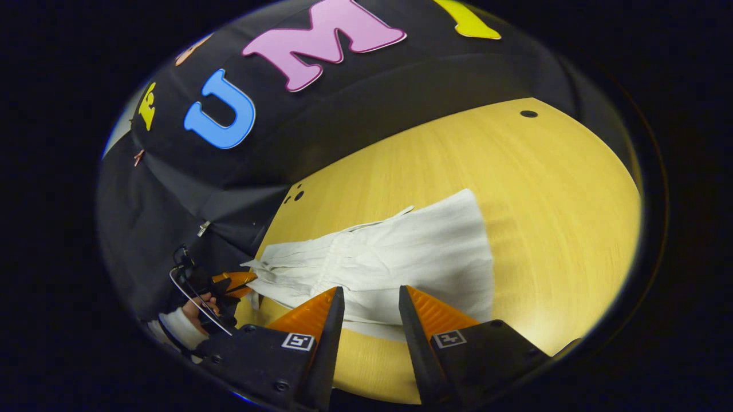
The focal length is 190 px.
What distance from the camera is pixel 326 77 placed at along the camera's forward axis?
1.198 feet

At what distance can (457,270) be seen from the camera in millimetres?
200

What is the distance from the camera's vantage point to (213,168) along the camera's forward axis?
1.849 ft

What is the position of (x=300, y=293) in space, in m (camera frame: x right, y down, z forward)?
(-0.133, 0.186, 0.313)

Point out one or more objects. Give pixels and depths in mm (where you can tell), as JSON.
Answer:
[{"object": "black booth wall", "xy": [343, 103], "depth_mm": 458}, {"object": "yellow wooden table", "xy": [544, 189]}]

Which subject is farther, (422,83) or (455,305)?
(422,83)

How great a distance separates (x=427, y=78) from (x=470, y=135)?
0.23 metres

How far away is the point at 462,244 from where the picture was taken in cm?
21.8

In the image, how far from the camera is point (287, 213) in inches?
27.59

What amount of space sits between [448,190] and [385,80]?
390 millimetres

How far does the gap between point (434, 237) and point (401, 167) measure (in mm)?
262

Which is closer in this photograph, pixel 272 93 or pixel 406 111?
pixel 272 93

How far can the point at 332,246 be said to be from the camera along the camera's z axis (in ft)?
1.18

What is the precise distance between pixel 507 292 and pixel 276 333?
23.7 cm

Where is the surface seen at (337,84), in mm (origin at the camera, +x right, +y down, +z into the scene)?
(-86, -399, 394)

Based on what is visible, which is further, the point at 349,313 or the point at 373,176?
the point at 373,176

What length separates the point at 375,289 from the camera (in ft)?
0.81

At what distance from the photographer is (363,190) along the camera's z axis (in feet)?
1.58
